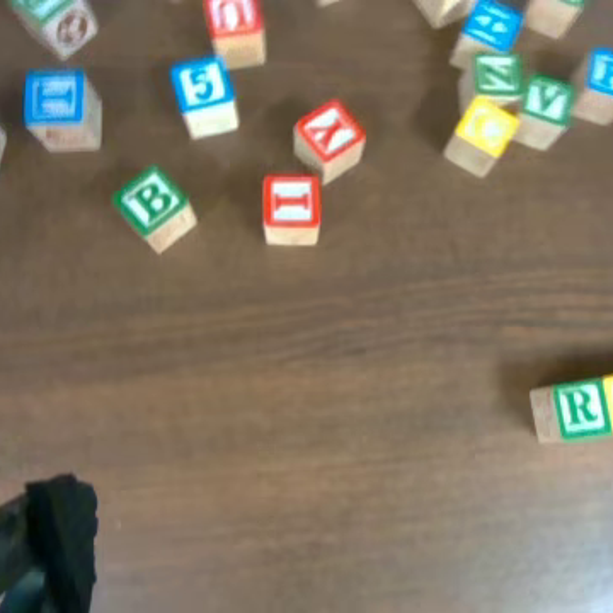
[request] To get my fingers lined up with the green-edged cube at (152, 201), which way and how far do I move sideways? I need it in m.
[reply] 0.113 m left.
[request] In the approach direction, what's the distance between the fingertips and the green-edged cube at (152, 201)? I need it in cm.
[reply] Roughly 21.7 cm.
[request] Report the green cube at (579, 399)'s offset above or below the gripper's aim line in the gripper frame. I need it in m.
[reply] 0.104 m down.
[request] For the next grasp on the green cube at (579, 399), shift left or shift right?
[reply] Right.
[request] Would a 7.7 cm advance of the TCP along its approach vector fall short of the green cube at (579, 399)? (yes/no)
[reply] Yes.
